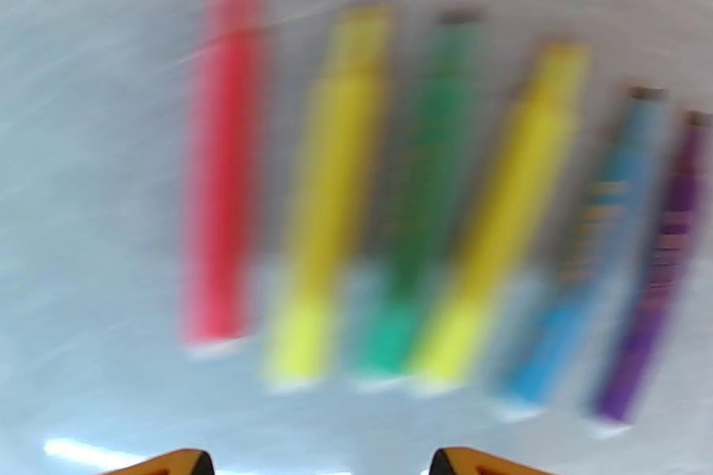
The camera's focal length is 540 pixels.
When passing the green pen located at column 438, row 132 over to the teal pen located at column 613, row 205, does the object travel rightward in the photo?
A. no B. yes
B
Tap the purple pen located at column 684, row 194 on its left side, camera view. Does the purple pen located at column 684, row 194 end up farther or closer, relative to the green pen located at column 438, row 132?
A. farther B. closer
A
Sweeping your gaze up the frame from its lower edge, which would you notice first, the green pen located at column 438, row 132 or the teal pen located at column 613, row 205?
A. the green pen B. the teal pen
B
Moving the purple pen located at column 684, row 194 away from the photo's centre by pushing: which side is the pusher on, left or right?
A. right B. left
B
